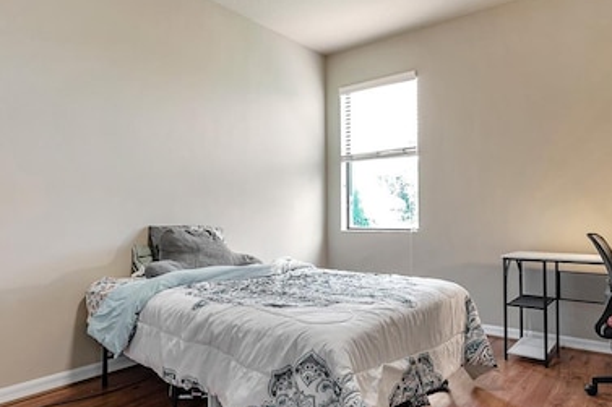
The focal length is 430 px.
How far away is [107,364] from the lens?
294 cm

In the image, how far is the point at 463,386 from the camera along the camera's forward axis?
246 centimetres

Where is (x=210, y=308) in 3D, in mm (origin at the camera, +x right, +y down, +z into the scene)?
(-465, 524, 2113)

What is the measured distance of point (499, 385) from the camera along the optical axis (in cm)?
262

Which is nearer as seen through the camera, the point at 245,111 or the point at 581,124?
the point at 581,124

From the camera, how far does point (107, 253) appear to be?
10.00ft

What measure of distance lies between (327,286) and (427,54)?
2768 millimetres

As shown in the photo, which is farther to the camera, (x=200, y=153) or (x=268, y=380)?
(x=200, y=153)

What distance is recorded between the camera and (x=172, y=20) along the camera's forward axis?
3555mm

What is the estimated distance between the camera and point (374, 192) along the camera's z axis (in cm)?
468

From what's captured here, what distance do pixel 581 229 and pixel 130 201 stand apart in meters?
3.47

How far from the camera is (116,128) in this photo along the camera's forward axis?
3145 mm

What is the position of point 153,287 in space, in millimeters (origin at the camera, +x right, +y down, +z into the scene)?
(-876, 496, 2514)

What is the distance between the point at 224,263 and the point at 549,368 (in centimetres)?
244

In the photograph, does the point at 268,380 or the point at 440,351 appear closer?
the point at 268,380

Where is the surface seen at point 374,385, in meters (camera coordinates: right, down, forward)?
(0.27, 0.73, 1.66)

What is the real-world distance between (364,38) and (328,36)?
14.6 inches

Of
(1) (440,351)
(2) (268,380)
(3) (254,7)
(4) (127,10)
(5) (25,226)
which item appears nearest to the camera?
(2) (268,380)

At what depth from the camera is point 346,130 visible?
4914 millimetres

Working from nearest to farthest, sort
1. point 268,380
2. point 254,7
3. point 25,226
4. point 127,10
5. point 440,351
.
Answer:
1. point 268,380
2. point 440,351
3. point 25,226
4. point 127,10
5. point 254,7

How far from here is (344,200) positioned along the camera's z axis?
192 inches

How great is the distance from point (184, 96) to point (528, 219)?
3.04 metres

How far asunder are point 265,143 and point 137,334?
2.32m
